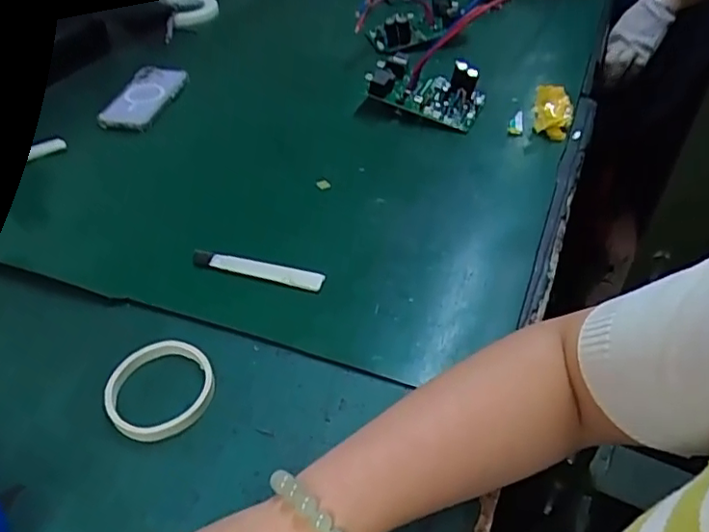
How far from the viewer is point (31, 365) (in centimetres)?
54.8

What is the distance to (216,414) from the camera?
0.486 metres

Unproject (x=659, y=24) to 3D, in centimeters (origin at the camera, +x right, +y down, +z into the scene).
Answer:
(48.0, -38.0, 94.2)

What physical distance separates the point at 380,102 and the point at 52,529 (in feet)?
1.952

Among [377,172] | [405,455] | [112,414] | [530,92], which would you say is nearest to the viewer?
[405,455]

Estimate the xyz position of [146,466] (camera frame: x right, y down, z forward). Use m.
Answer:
(-0.159, 0.154, 0.459)

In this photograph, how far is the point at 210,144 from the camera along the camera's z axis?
0.763 m

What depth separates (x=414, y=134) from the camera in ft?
2.506

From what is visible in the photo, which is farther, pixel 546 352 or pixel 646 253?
pixel 646 253

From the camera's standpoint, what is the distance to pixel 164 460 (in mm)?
462

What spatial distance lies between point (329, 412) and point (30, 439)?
24.3cm

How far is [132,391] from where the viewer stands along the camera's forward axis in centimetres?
49.8

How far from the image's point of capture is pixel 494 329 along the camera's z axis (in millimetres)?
544

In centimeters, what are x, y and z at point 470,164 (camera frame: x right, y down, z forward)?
(13.9, -12.1, 71.7)

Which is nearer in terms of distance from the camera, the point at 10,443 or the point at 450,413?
the point at 450,413

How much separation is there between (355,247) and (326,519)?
335mm

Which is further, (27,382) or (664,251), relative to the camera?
(27,382)

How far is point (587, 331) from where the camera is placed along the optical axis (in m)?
0.354

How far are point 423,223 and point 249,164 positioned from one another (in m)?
0.233

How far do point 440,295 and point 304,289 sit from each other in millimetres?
131

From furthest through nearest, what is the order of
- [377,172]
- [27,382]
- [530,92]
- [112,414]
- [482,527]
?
[530,92] > [377,172] > [27,382] > [112,414] > [482,527]

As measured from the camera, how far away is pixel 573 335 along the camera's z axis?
0.376m

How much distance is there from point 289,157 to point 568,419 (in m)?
0.454
